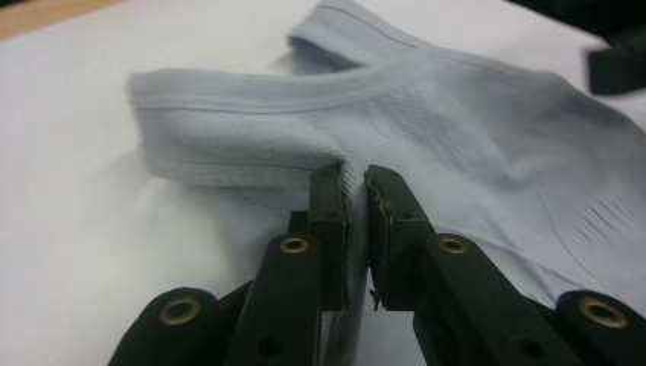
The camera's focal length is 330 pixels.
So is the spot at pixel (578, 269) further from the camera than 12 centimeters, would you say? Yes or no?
Yes.

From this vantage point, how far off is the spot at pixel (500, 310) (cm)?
Approx. 5.4 centimeters.

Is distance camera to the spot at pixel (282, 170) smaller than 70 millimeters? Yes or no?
No.

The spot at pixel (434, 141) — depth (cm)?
Approx. 19.4 centimeters.

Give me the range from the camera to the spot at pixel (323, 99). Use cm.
Approx. 17.4 centimeters.

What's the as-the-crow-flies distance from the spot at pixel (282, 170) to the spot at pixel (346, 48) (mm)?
Approx. 132 millimeters.

